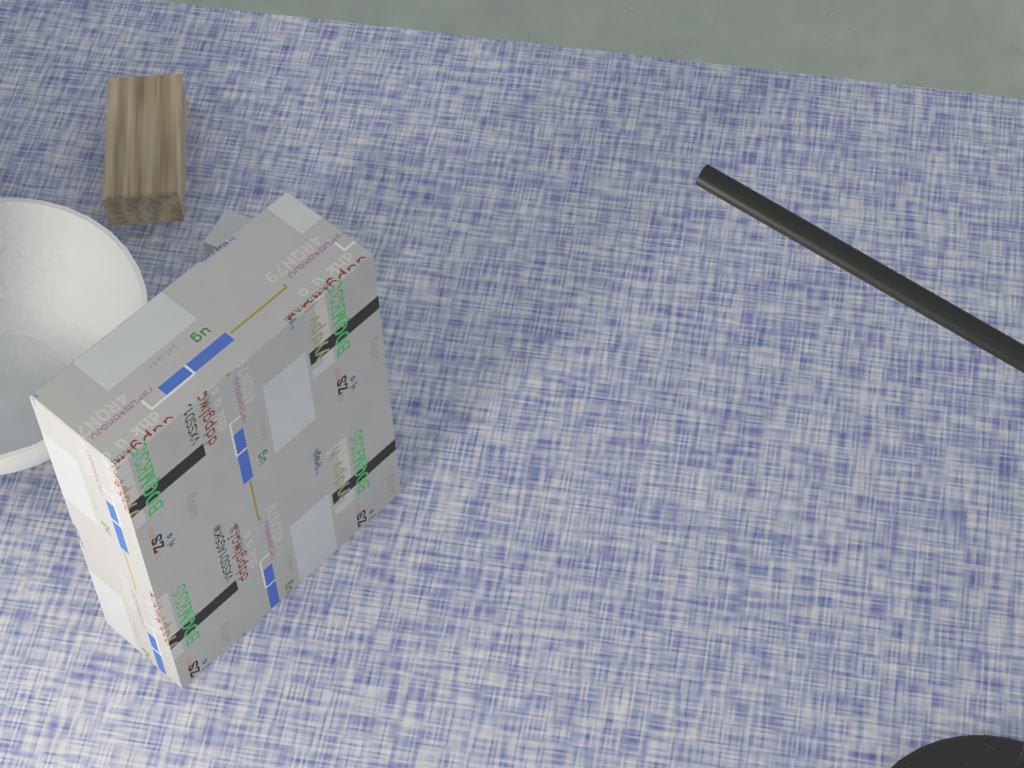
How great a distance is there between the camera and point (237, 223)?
1.34 meters

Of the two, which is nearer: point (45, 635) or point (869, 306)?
point (45, 635)

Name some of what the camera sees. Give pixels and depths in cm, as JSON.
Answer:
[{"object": "block", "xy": [145, 150], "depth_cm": 136.3}]

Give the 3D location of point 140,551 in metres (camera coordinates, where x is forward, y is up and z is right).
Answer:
(1.064, -0.080, -0.177)

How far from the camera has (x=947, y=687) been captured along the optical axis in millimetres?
1167

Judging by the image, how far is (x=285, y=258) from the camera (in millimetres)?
1073

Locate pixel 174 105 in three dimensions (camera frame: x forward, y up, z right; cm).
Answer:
(138.4, 17.3, -20.9)

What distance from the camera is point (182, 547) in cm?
109.2

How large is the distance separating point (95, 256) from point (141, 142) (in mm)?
104

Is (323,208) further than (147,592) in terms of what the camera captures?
Yes

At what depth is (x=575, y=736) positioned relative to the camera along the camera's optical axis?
1.16m

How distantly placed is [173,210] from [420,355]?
0.18m

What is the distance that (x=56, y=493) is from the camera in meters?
1.25

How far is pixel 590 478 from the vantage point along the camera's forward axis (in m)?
1.25

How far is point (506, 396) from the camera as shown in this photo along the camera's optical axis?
1282mm

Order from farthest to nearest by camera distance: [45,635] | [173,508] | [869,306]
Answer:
[869,306] > [45,635] > [173,508]

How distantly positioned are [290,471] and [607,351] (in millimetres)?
245

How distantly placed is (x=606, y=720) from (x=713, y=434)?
19.1 cm
